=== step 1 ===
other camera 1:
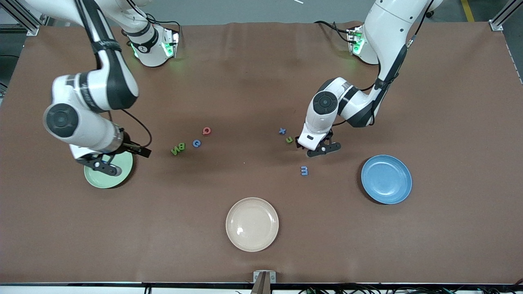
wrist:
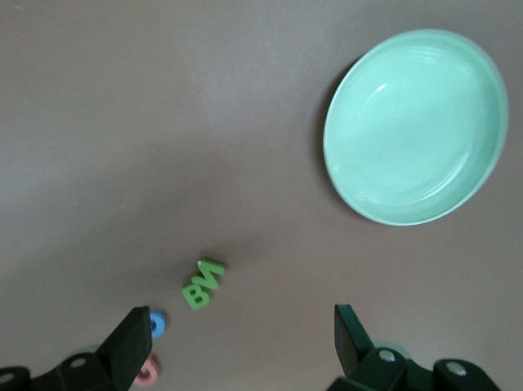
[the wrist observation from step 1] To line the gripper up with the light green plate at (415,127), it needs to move 7.1 inches right.
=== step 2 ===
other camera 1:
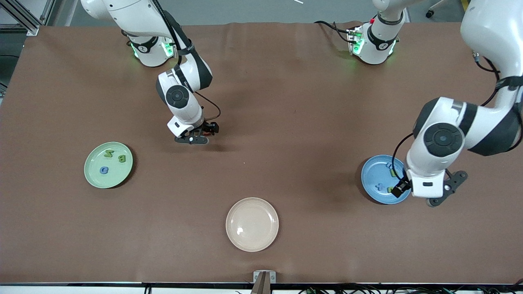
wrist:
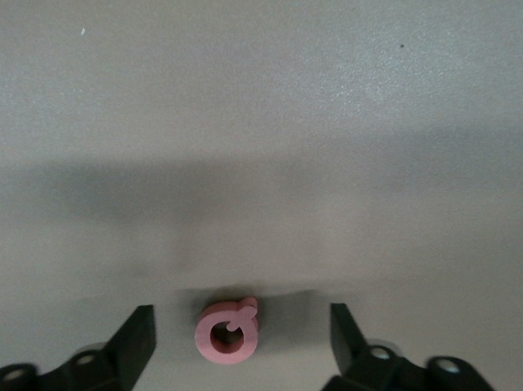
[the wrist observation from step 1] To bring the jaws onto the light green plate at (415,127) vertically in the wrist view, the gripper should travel 4.5 inches up.
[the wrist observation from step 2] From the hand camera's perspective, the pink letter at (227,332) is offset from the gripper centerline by 0.5 inches down.
